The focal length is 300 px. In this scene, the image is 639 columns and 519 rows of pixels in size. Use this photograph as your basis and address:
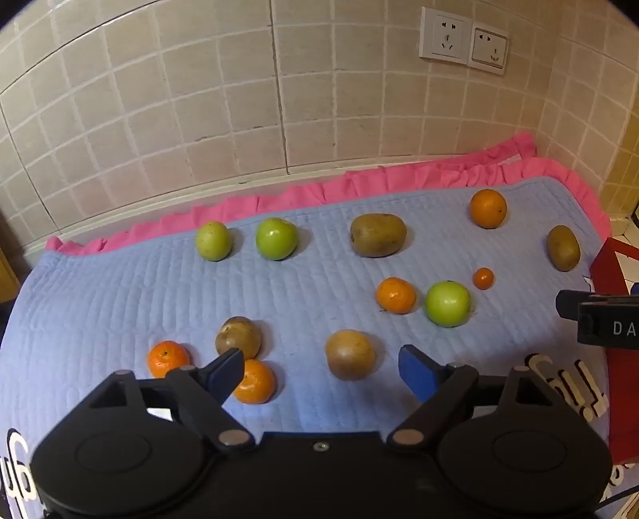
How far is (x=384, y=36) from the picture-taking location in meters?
0.289

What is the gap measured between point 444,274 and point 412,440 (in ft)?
0.979

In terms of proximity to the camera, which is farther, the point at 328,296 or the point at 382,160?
the point at 382,160

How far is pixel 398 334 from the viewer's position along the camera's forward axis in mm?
278

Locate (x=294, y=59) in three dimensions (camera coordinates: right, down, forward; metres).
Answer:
(-0.035, -0.282, 0.299)

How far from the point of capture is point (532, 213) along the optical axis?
1.316ft

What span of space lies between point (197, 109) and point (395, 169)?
0.991 ft

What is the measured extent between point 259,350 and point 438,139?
0.427 metres

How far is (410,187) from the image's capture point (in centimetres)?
42.5

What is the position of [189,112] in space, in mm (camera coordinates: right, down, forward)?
(-175, -222, 318)

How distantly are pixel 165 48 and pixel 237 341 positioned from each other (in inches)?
13.97

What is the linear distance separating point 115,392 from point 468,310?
284 mm

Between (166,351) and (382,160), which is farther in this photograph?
(382,160)

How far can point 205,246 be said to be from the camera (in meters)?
0.323

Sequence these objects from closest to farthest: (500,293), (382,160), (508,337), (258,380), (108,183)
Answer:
(258,380) < (508,337) < (500,293) < (108,183) < (382,160)

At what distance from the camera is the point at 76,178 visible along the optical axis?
1.038 ft

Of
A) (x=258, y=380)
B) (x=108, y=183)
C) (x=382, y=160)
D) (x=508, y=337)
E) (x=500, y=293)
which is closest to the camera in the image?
(x=258, y=380)

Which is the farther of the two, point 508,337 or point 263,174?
point 263,174

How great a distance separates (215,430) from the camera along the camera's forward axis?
61 mm

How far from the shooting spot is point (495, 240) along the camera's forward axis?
14.22 inches

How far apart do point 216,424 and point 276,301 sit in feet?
0.796

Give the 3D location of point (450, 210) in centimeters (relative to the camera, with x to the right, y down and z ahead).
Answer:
(18.9, -10.5, 40.1)

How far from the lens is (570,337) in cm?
25.7
